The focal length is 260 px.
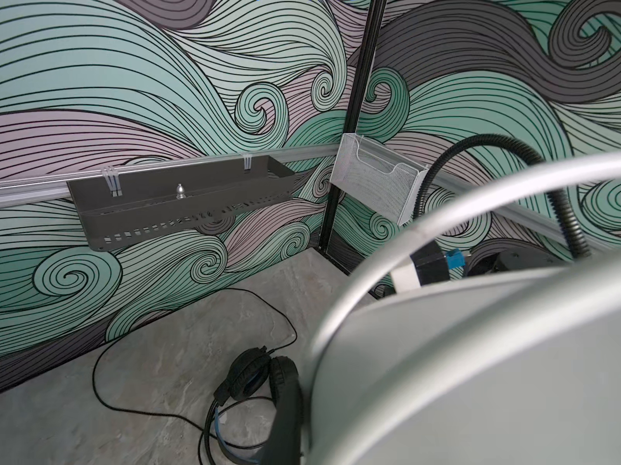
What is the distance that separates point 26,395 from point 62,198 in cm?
39.0

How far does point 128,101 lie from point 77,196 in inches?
6.96

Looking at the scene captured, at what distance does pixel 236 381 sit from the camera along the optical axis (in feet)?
1.719

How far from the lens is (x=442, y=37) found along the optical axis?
2.098 feet

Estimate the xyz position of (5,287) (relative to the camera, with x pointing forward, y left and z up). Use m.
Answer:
(0.459, 0.557, -0.093)

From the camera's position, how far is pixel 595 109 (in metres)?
0.499

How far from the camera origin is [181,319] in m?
0.702

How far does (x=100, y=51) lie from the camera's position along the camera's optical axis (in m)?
0.408

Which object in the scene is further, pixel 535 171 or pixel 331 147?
pixel 331 147

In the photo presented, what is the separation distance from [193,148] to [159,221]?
8.24 inches

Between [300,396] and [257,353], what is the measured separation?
1.747 feet

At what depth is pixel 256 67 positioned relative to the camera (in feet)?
1.927

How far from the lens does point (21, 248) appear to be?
45.1cm

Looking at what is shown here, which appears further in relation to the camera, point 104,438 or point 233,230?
point 233,230

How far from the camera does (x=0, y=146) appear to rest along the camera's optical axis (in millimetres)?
380

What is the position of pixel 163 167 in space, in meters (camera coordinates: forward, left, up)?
(0.517, 0.293, 0.121)
